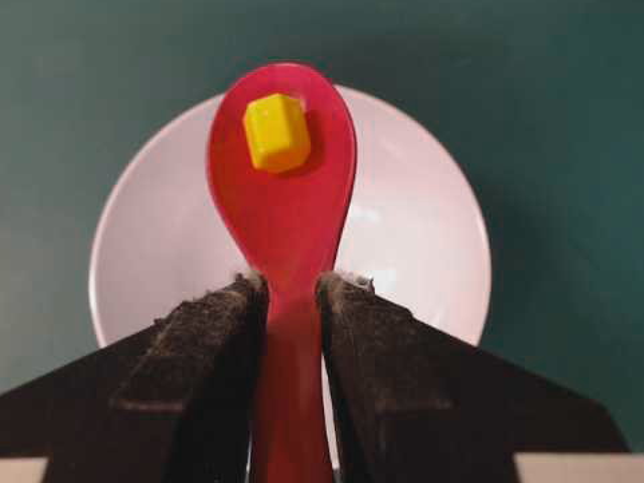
Seen from the camera, of pixel (86, 284) and pixel (437, 324) the further one is pixel (86, 284).
The depth of pixel (212, 95) is 43.0 cm.
The range from the camera to pixel (11, 28) is 44.9 cm.
Pixel (94, 216) has a depth from the camera of 41.7 cm.
Judging by eye, pixel (502, 217) is 40.4 cm from the camera.
Pixel (516, 256) appears at a camera distance of 39.8 cm.
The direct distance between pixel (502, 217) and pixel (11, 28) works out to 26.7 cm.
